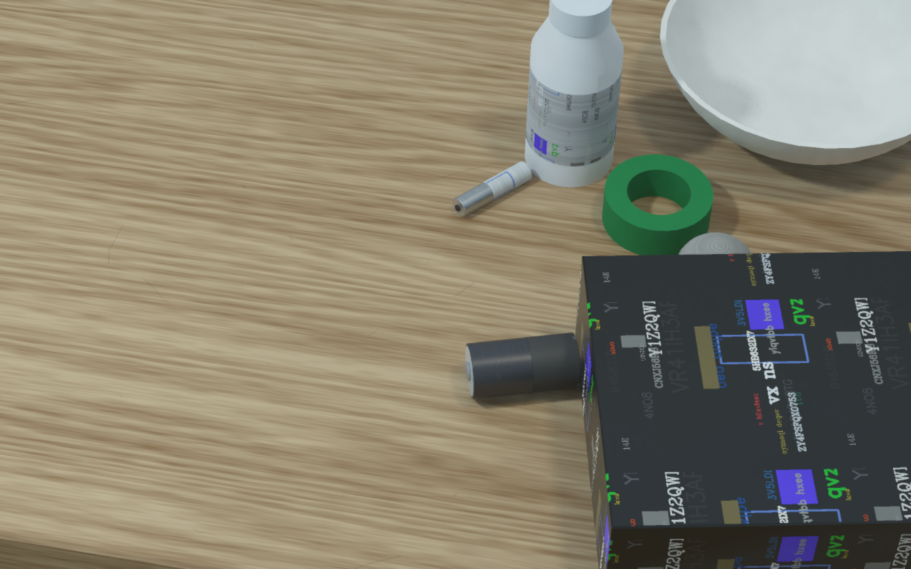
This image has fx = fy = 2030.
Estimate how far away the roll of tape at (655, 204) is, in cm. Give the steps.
Real size ≈ 5.3 cm
Endpoints: (604, 200), (711, 210)
Size in the image = √((711 - 604)² + (210 - 200)²) = 107 px
Distance from the camera = focal length × real size / size in the image = 2030 × 5.3 / 107 = 100.6 cm
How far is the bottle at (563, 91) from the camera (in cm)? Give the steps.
Real size ≈ 4.5 cm
Endpoints: (528, 90), (618, 95)
Size in the image = √((618 - 528)² + (95 - 90)²) = 90 px
Distance from the camera = focal length × real size / size in the image = 2030 × 4.5 / 90 = 101.5 cm
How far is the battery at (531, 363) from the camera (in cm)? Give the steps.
Real size ≈ 5.2 cm
Endpoints: (465, 371), (579, 359)
Size in the image = √((579 - 465)² + (371 - 359)²) = 115 px
Distance from the camera = focal length × real size / size in the image = 2030 × 5.2 / 115 = 91.8 cm
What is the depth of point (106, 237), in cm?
100.9
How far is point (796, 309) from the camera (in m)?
0.908
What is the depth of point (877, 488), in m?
0.841
